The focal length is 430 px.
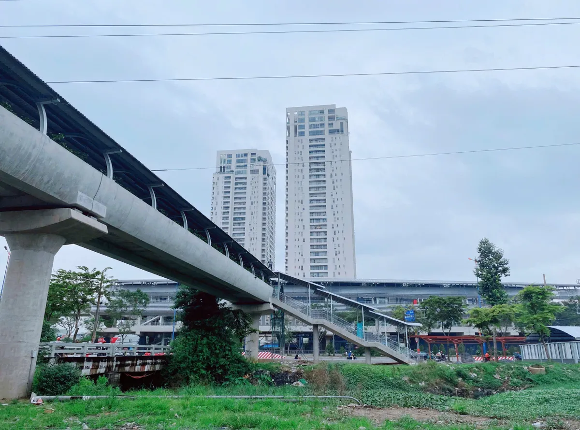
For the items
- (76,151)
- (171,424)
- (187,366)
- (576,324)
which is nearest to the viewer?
(171,424)

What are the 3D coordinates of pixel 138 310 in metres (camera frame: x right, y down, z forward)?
(-19.89, 12.53, 55.97)

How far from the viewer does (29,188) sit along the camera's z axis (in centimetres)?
1254

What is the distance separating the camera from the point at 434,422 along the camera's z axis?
1130 cm

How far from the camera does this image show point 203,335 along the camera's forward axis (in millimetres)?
25984

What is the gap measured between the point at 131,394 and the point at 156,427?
6030 mm

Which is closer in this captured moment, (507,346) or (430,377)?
(430,377)

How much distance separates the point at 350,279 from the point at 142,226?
62.2 m

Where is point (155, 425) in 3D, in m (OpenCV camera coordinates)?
(-3.03, 4.75, 9.60)

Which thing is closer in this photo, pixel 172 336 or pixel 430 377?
pixel 430 377

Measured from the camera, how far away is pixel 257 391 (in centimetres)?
1864

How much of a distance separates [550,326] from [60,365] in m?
42.5

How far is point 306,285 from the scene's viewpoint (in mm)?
37031

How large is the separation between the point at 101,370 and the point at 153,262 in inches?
221

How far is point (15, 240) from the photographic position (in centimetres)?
1434

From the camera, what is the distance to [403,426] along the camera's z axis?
10.5 meters

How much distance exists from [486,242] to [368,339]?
18.2 meters

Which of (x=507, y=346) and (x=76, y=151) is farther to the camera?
(x=507, y=346)

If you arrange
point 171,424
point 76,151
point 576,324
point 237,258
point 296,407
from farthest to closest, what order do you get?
point 576,324 → point 237,258 → point 76,151 → point 296,407 → point 171,424

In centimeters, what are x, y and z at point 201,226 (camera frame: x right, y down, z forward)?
(-523, 70, 2514)

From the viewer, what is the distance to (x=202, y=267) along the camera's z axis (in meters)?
22.7

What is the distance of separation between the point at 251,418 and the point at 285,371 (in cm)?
2048

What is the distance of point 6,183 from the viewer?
505 inches
